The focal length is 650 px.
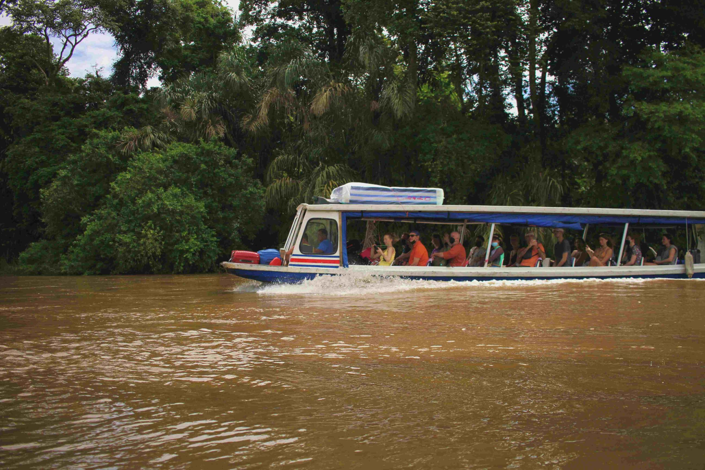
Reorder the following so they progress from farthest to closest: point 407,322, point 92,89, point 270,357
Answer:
point 92,89
point 407,322
point 270,357

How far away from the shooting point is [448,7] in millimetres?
20172

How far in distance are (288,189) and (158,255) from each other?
498cm

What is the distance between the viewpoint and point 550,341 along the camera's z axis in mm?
6914

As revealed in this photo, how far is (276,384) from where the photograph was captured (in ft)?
16.8

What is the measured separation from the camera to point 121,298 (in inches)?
479

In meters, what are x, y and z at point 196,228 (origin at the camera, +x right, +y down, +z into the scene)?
(-4.96, -0.22, 20.47)

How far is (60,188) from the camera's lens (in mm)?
22766

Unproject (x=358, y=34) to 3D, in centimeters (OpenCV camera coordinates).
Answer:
(22, -706, 2269)

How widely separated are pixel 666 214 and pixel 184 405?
12.2m

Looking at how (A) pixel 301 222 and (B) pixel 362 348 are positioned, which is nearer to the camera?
(B) pixel 362 348

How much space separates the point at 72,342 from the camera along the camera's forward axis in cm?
711

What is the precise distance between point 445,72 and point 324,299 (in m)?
14.4

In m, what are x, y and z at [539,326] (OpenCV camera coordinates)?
(2.30, 1.13, 7.93)

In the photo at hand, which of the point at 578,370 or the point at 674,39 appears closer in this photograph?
the point at 578,370

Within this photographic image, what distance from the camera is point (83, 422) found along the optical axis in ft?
13.6

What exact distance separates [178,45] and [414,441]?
29.8m

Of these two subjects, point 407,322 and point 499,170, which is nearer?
point 407,322

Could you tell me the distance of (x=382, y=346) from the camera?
6.71m

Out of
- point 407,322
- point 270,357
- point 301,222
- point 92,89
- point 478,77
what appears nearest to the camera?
point 270,357

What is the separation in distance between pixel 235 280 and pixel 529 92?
1281 cm

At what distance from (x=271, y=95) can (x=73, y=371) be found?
1795 cm

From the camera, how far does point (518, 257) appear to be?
1420 cm
